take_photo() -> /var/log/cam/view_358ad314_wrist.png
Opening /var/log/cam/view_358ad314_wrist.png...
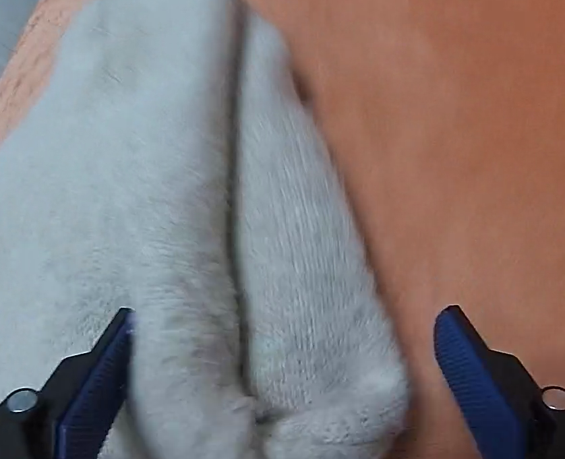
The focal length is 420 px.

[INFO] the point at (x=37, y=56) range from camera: 45 centimetres
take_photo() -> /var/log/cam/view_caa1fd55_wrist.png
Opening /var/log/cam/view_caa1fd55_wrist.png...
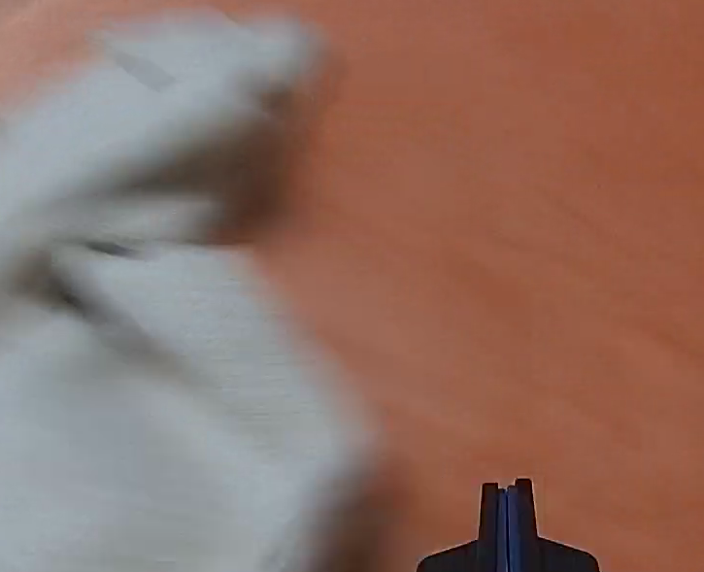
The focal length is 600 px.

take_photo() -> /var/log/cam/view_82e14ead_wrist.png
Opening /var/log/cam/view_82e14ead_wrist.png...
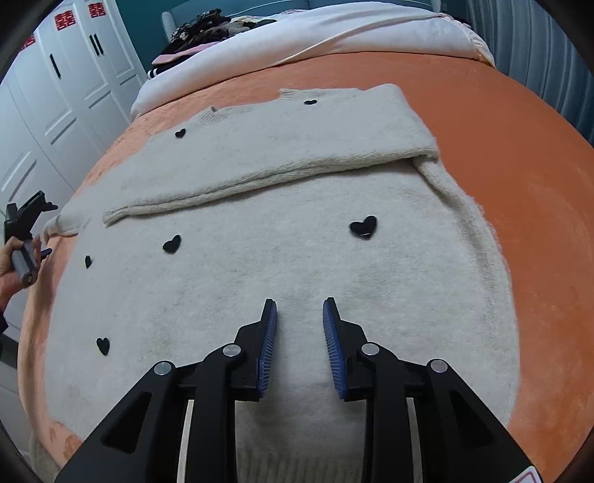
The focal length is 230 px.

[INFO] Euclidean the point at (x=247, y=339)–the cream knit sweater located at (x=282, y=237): 9 centimetres
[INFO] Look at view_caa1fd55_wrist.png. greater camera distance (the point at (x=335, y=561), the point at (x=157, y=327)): The point at (x=157, y=327)
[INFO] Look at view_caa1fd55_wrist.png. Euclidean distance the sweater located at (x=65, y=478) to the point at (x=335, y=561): 12 centimetres
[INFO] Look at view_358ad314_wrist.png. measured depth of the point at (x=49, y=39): 45 centimetres
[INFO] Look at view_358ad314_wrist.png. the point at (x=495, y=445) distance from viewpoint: 7 centimetres
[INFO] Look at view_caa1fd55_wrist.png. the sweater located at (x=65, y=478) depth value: 21 centimetres
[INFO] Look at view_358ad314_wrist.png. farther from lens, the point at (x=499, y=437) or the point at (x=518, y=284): The point at (x=518, y=284)
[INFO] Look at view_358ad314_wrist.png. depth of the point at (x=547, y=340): 9 centimetres
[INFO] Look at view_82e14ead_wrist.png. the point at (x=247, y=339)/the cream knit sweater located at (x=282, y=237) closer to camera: The point at (x=247, y=339)
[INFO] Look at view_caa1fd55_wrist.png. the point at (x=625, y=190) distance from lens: 24 centimetres
